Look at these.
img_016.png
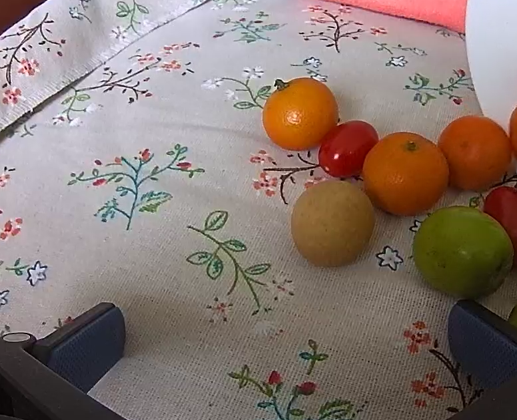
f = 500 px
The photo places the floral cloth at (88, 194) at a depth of 7.9 in.
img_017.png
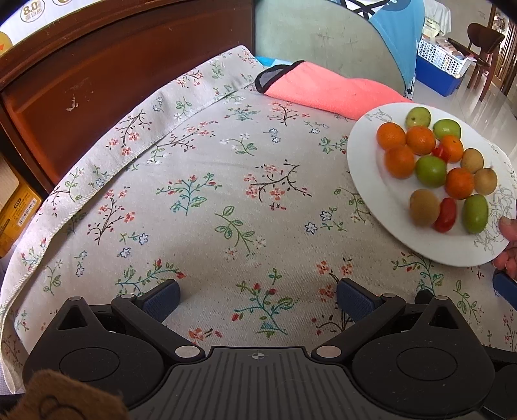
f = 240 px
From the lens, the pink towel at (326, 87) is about 10.7 in away.
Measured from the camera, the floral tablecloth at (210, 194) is 7.8 in away.
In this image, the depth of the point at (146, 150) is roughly 9.4 in.
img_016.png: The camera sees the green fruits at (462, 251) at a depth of 5.7 in.
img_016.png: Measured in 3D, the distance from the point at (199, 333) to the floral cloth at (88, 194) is 3.2 in.
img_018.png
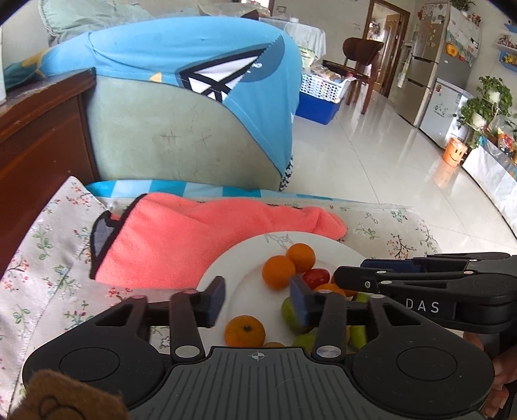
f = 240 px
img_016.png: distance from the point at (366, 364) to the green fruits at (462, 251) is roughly 1.8 in
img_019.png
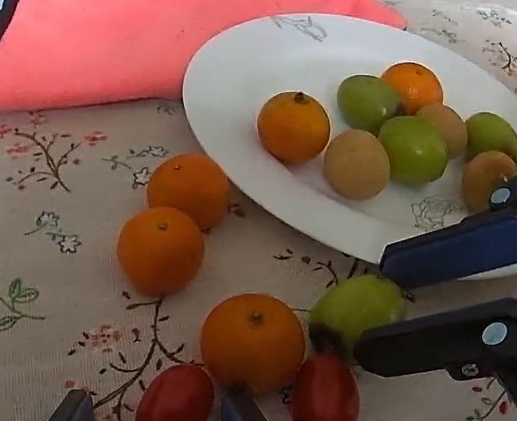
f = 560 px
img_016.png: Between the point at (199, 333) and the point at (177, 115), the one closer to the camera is the point at (199, 333).
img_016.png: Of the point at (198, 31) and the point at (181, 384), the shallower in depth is the point at (181, 384).
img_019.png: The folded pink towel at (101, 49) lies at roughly 10.6 in from the camera.
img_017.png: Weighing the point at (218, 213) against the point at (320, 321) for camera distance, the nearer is the point at (320, 321).
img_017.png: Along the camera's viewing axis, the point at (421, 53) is 42.6 in out.
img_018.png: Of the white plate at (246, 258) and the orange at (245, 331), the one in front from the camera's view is the orange.
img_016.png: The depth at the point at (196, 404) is 5.6 in.
